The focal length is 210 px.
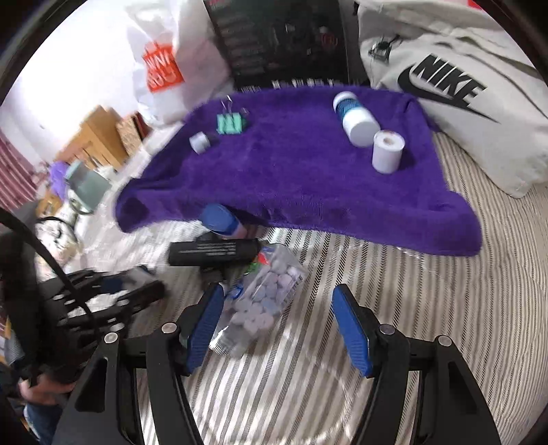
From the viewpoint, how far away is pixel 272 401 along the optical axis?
111mm

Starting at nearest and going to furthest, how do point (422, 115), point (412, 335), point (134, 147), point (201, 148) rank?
1. point (412, 335)
2. point (422, 115)
3. point (201, 148)
4. point (134, 147)

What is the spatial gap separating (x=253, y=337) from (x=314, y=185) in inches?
5.46

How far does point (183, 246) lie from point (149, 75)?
35.3cm

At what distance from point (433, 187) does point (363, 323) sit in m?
0.124

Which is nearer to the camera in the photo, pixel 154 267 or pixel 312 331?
pixel 312 331

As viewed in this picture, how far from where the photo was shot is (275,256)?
15.0 centimetres

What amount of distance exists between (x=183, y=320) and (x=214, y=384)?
0.291 ft

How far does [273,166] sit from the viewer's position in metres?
0.214

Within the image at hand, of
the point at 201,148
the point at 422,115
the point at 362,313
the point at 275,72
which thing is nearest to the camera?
the point at 362,313

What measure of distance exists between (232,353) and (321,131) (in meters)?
0.243

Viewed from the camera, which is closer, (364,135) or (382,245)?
(382,245)

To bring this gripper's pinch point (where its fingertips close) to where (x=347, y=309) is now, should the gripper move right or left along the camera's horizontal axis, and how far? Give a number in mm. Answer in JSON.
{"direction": "right", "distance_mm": 31}

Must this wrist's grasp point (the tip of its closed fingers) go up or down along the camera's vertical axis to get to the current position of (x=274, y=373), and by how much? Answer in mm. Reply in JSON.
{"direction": "down", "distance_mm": 61}

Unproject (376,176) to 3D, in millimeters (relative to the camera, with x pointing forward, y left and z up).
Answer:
(180, -93, 54)

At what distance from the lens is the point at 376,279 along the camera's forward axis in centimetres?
14.0

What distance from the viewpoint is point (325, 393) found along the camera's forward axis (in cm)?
10.7

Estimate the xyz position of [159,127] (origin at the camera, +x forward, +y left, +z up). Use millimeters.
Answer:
(384, 273, 241)

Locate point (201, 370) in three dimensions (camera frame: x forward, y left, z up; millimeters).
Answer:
(131, 60, -107)

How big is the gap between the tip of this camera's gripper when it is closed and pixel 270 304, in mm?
18

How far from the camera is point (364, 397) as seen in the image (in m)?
0.099

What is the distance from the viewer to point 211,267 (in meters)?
0.165

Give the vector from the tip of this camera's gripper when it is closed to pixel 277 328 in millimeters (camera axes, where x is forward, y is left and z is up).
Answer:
(10, 1, -32)

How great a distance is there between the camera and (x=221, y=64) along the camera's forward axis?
0.285 m

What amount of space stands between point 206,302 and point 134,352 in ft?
0.143

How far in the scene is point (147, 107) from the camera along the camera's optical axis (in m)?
0.330
